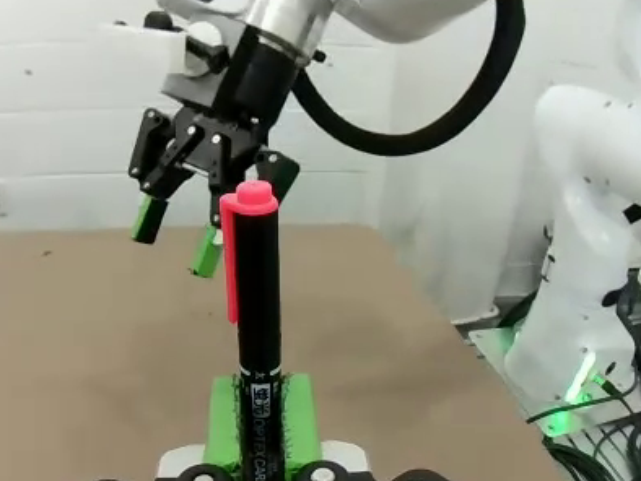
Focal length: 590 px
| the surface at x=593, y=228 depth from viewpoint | 65.8 cm. |
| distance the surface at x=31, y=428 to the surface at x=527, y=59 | 177.3 cm. |
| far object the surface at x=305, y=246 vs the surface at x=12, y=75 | The surface at x=12, y=75. |
